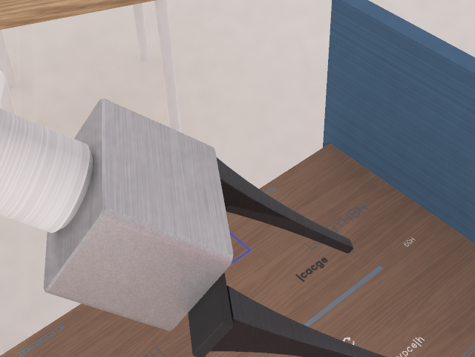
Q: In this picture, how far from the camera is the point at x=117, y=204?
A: ~32 cm.
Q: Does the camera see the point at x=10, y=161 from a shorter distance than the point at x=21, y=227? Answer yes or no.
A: Yes.
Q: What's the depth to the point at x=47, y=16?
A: ~168 cm.
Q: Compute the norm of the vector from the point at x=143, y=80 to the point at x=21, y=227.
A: ~59 cm.
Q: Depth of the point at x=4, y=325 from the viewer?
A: ~166 cm.
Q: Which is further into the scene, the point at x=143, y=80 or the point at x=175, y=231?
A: The point at x=143, y=80.
